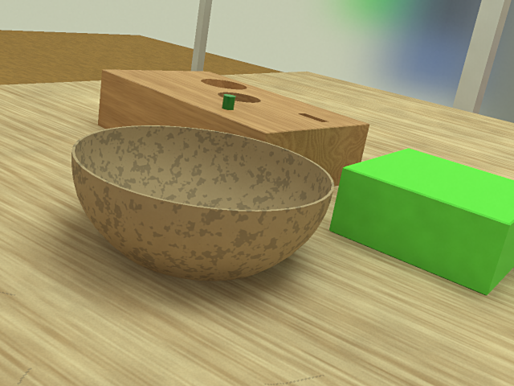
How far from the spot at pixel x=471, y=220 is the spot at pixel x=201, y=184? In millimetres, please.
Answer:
151
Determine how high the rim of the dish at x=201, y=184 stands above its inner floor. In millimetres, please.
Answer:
42
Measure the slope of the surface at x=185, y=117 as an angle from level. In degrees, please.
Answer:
90
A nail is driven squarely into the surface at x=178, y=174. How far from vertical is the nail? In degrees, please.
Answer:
58
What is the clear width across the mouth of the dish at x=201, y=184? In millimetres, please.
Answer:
125
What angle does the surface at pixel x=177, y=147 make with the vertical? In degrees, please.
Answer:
12
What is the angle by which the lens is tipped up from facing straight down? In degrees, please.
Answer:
71
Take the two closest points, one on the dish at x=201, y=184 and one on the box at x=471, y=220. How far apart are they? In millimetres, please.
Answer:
24
